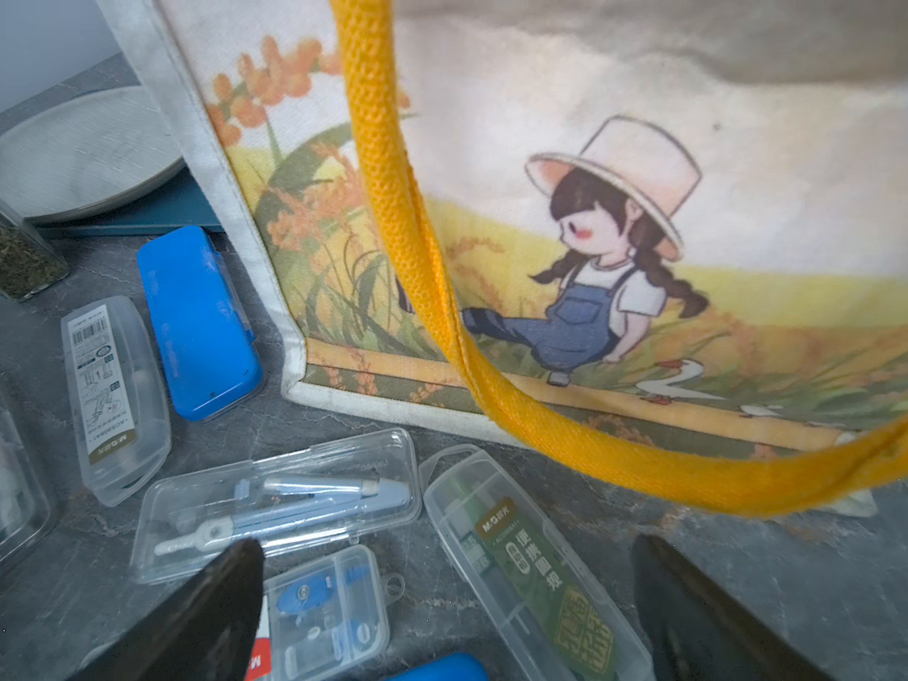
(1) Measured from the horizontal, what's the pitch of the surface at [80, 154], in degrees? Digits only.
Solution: 3
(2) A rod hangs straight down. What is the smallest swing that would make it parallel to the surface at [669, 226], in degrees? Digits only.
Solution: 11
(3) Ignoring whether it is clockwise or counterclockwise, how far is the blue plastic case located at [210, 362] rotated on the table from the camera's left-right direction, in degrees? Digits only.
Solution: 56
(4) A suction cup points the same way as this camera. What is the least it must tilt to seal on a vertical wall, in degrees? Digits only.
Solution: 57
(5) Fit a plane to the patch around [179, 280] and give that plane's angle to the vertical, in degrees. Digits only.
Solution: 88
